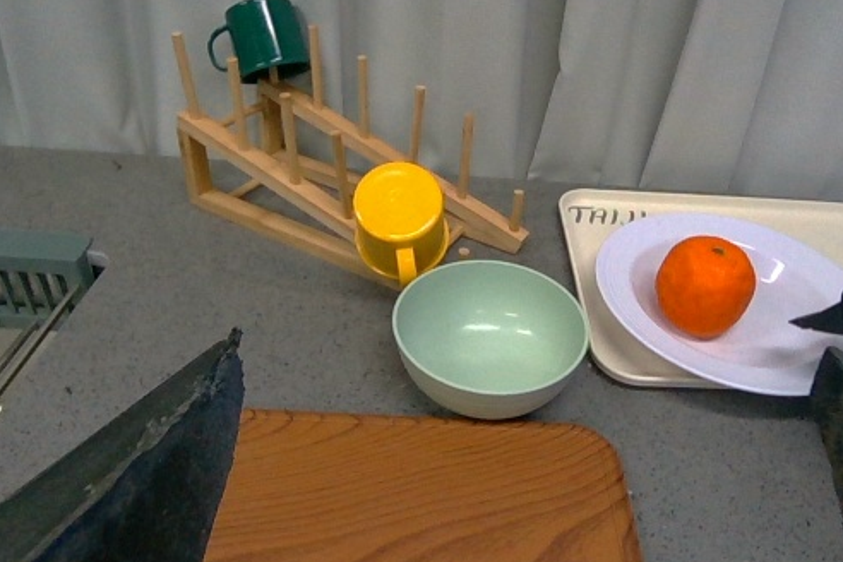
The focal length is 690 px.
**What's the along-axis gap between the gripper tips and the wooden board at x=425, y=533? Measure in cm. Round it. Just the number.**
17

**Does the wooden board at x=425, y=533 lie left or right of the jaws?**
left

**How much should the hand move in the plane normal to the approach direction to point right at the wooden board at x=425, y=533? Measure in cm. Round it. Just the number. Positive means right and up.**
-3, -27

